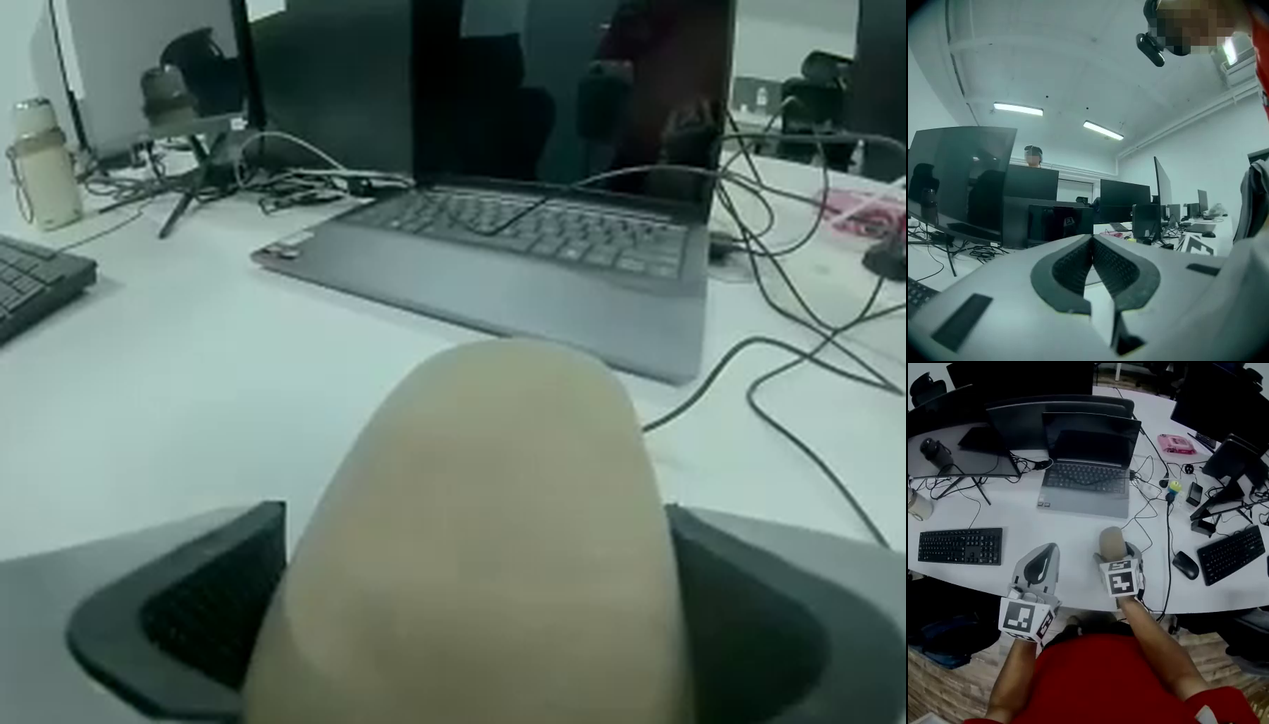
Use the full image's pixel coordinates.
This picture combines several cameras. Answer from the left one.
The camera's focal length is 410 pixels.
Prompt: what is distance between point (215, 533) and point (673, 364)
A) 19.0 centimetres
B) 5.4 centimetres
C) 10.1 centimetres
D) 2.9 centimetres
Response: A

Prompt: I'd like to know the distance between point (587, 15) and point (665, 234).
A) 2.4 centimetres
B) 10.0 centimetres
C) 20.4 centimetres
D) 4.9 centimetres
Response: C

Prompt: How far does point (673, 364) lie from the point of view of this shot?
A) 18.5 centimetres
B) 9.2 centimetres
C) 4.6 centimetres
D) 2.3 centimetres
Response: A

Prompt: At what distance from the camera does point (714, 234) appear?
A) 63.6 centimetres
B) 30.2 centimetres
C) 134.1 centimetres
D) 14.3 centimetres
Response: B

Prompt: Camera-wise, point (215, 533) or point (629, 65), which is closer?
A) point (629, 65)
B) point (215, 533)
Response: B

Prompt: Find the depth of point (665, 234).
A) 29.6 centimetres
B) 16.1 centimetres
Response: A

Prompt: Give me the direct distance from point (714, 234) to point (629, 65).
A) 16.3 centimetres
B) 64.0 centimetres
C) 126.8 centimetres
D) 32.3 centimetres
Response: A

